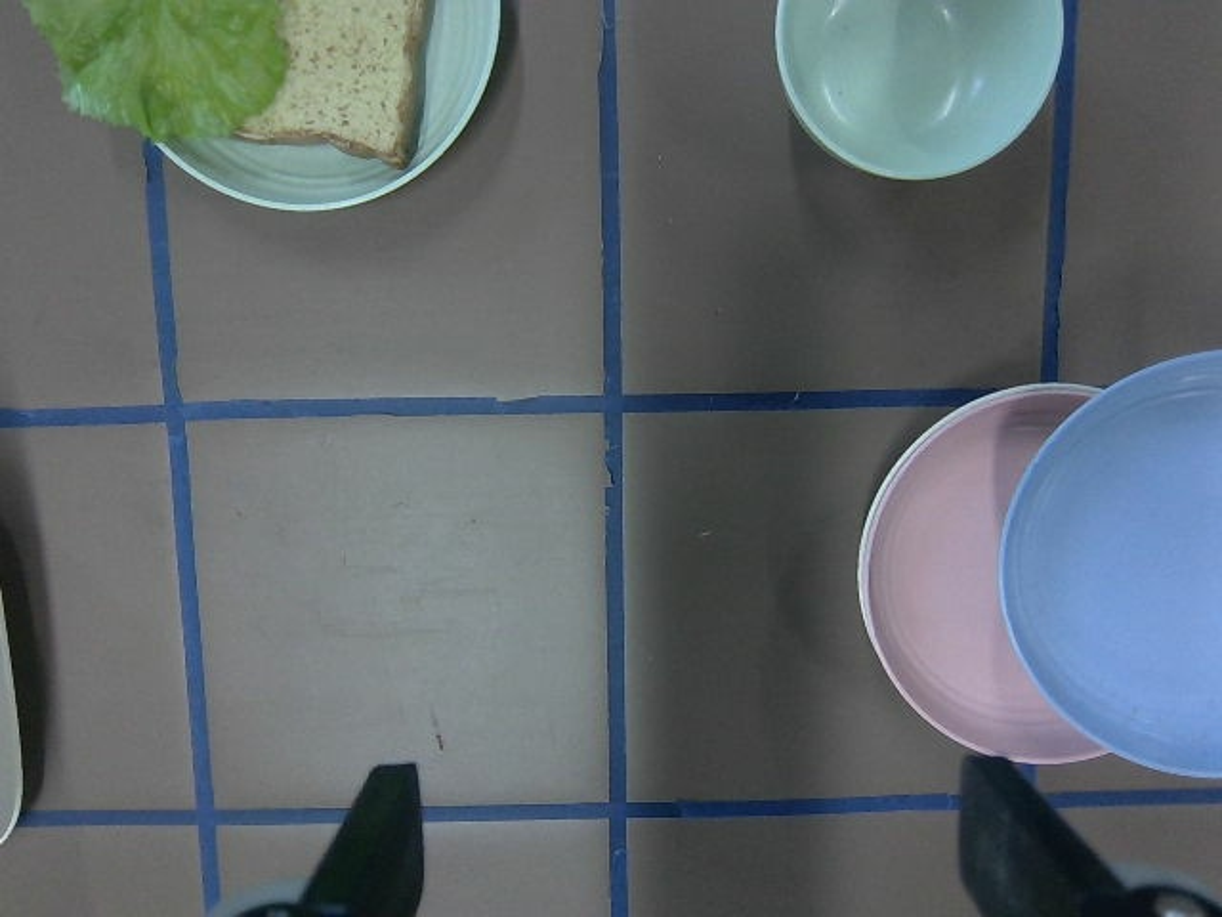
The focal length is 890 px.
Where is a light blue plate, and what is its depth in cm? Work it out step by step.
Location: (1114, 524)
Edges: (1111, 386), (1111, 749)
Size in pixels = 749 - 386 = 363 px
True size ≈ 18.8 cm
Depth = focal length × true size / size in pixels = 890 × 18.8 / 363 = 46.1 cm
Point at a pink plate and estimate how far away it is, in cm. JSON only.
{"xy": [930, 539], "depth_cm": 49.4}
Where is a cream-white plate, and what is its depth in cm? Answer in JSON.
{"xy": [281, 176], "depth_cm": 46.2}
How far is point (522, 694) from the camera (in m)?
0.511
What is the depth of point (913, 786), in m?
0.523
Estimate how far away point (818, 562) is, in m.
0.504
